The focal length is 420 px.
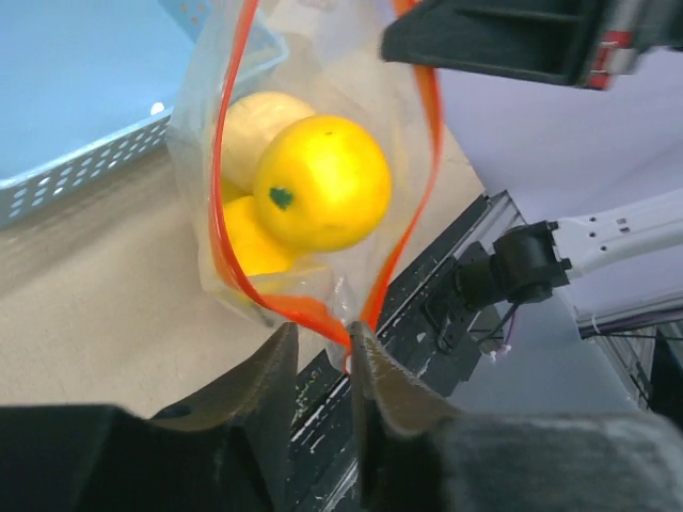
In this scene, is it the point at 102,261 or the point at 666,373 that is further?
the point at 666,373

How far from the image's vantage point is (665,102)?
1.957 ft

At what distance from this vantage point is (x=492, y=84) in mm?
711

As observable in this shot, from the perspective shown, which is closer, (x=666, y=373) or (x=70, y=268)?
(x=70, y=268)

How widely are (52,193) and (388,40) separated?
246 millimetres

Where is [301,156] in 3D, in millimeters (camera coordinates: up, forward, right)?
(50, 199, -22)

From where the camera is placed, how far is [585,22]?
160mm

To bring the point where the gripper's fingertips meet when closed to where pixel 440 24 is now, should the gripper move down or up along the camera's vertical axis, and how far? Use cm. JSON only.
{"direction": "up", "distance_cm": 12.6}

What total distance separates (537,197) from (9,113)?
75.5cm

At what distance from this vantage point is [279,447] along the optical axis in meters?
0.10

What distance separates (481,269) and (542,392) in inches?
9.44

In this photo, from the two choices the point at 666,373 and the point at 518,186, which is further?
the point at 666,373

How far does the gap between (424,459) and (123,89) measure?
1.375 feet

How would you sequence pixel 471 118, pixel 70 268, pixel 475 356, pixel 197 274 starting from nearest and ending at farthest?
pixel 70 268
pixel 197 274
pixel 475 356
pixel 471 118

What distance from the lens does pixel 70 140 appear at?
1.052 ft

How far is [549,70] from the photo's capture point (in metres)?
0.17

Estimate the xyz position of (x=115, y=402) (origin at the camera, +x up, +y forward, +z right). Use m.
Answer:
(-0.098, 0.282, -0.159)

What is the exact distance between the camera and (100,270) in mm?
305

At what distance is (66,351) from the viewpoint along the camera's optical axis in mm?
274

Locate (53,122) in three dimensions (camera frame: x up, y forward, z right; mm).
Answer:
(107, 318, -227)

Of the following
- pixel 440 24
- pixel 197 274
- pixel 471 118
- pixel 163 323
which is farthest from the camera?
pixel 471 118

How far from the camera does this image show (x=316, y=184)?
0.20 metres

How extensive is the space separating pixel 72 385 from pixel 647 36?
0.35 meters

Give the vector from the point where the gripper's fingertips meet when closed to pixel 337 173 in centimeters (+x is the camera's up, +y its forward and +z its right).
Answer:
(6.6, 5.0, 0.4)

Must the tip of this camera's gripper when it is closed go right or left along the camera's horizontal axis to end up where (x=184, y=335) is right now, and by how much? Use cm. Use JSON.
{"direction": "left", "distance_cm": 12.1}

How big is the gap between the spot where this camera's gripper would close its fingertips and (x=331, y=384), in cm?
26.9

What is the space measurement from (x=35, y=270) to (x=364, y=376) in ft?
0.93
